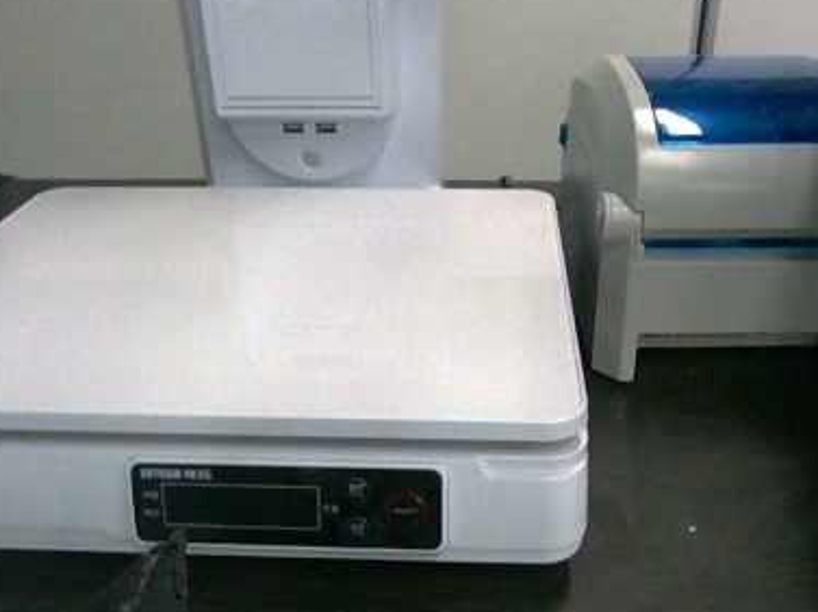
Straight-line range from the fingertips to the blue-topped printer seen at (732,185): 0.43 metres.
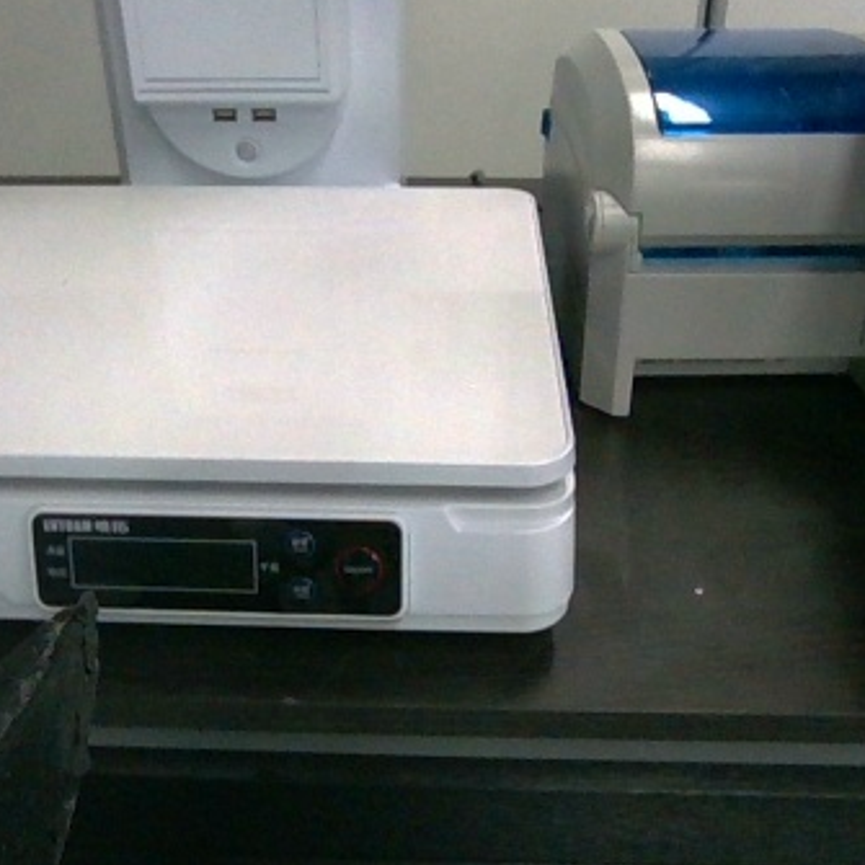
Straight-line range from the fingertips to the blue-topped printer seen at (747,176): 0.43 metres.
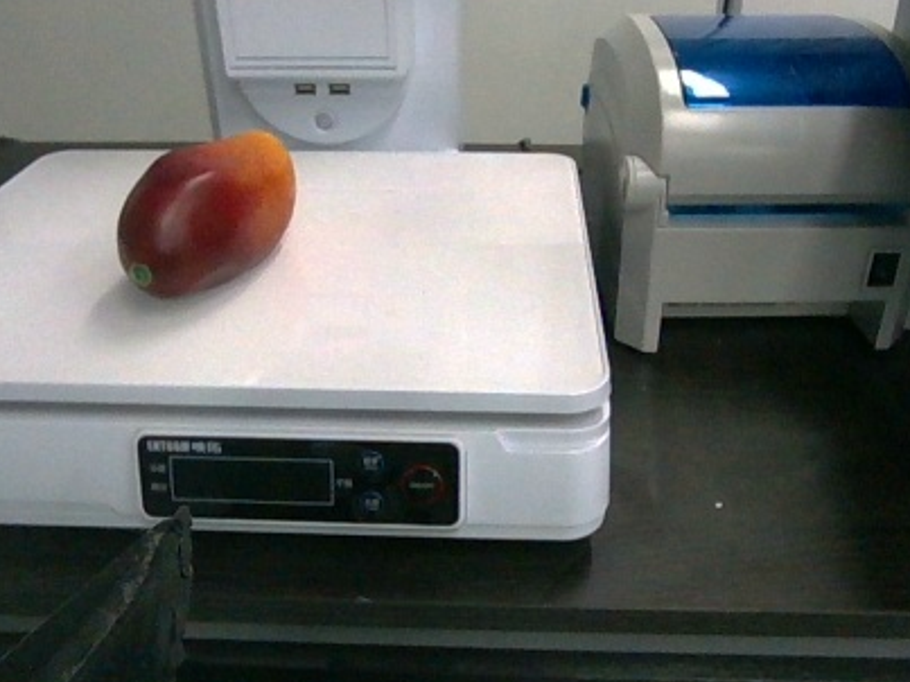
Straight-line range from the fingertips to the blue-topped printer seen at (759,150): 0.43 metres.
